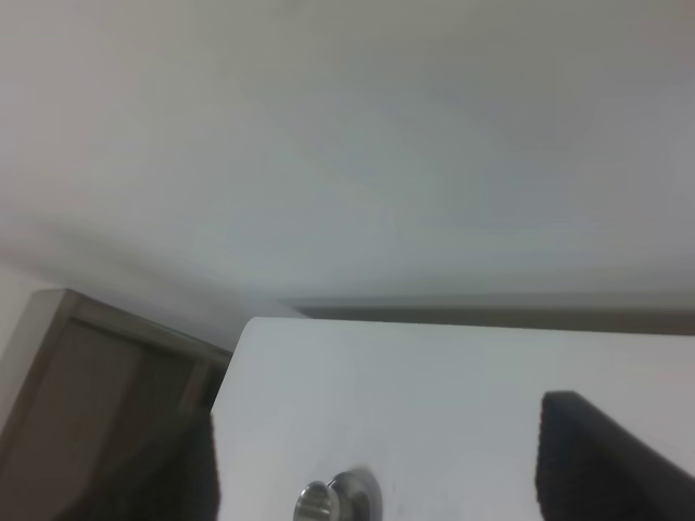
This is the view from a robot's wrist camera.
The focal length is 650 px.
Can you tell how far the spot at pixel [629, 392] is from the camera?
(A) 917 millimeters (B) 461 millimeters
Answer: B
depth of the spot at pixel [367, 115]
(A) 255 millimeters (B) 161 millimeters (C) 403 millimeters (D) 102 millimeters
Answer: C
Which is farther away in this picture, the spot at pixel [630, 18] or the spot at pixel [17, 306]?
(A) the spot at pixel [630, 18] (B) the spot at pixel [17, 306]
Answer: B
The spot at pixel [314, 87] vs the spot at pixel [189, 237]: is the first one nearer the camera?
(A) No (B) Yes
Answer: B
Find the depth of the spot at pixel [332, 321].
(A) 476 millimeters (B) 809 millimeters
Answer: B
